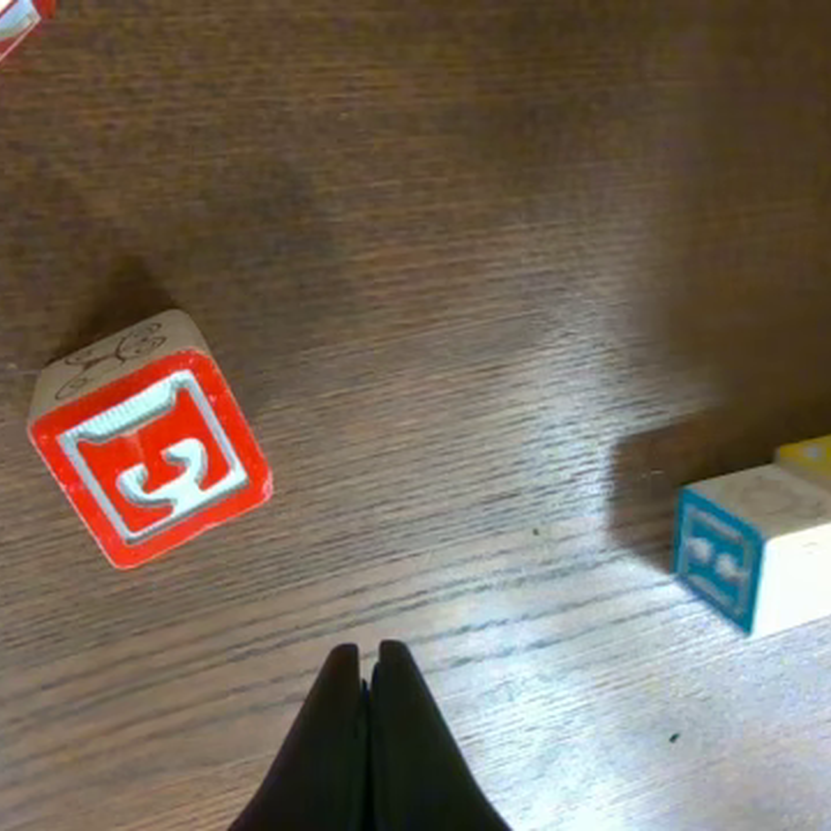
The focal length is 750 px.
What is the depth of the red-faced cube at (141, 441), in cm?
11.8
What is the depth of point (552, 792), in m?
0.225
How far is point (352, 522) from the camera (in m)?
0.172
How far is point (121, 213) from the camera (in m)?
0.135
